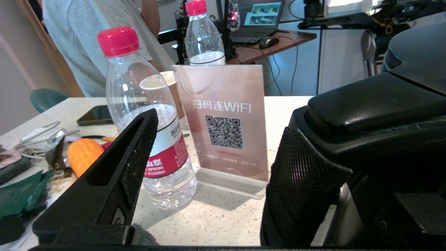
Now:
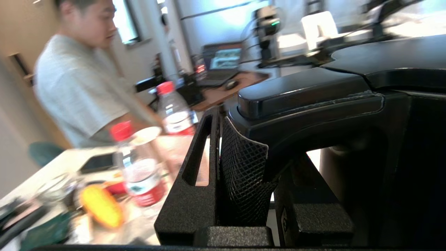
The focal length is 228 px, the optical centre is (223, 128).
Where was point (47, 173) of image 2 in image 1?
[42, 121]
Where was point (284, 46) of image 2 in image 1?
[334, 5]
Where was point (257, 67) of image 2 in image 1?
[298, 27]
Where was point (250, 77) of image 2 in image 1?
[290, 36]
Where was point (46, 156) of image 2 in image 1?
[49, 104]
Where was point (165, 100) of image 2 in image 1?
[194, 24]
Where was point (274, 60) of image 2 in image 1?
[321, 18]
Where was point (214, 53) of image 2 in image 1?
[248, 7]
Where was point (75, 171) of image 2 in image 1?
[72, 121]
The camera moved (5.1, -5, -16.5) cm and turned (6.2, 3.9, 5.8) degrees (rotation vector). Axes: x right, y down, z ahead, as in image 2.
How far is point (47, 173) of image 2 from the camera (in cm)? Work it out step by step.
In image 1: (42, 121)
Lens distortion: small
Corrected for the turn = (42, 121) rotated by (-6.2, -3.9, -5.8) degrees = (15, 166)
Disparity in x = 15 − 47 = -32 px
Pixels from centre = 15 − 223 = -208 px
Depth = (focal length × move right − pixels from centre × move ahead) ÷ disparity = (228 × 5.1 − (-208) × (-16.5)) ÷ (-32) = (1162.8 − 3432) ÷ (-32) = -2269.2 ÷ (-32) = 70.9 cm
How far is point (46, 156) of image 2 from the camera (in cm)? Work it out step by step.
In image 1: (49, 104)
Lens distortion: small
Corrected for the turn = (49, 104) rotated by (-6.2, -3.9, -5.8) degrees = (23, 148)
Disparity in x = 23 − 46 = -23 px
Pixels from centre = 23 − 223 = -200 px
Depth = (focal length × move right − pixels from centre × move ahead) ÷ disparity = (228 × 5.1 − (-200) × (-16.5)) ÷ (-23) = (1162.8 − 3300) ÷ (-23) = -2137.2 ÷ (-23) = 92.9 cm
